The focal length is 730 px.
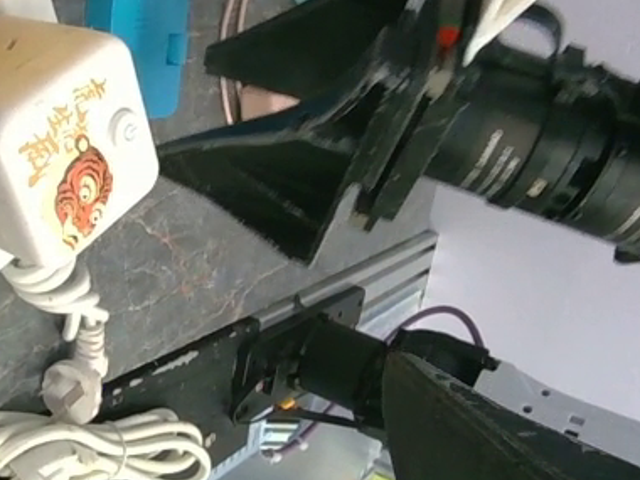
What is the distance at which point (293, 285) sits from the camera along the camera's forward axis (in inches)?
22.76

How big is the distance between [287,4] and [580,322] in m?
0.523

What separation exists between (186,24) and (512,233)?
1.868 feet

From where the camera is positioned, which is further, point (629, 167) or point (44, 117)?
point (629, 167)

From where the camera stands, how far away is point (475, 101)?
0.271 metres

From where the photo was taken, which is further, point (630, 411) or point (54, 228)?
point (630, 411)

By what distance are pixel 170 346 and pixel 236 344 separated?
82 millimetres

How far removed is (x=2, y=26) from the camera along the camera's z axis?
218mm

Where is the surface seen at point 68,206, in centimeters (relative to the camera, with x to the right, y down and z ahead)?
(-7.4, -1.0, 20.5)

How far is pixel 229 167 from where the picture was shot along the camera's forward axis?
0.283 metres

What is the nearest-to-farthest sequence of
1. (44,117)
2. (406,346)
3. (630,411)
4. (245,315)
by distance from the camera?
(44,117)
(245,315)
(406,346)
(630,411)

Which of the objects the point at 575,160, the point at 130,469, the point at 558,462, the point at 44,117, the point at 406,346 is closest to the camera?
the point at 558,462

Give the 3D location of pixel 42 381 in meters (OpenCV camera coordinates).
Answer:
(-0.138, 0.071, 0.345)

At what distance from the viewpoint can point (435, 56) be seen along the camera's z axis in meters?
0.228

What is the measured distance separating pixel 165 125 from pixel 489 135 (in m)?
0.175

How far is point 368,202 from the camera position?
29.5 centimetres

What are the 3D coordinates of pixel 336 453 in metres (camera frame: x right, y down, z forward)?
(0.015, 0.231, 0.792)

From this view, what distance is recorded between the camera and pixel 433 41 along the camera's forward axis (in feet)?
0.760

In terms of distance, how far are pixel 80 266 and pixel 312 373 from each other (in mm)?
303

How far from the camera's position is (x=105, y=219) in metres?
0.223

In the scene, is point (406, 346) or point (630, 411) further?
point (630, 411)

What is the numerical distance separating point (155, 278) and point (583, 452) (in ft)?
1.101

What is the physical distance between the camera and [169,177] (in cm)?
29.5
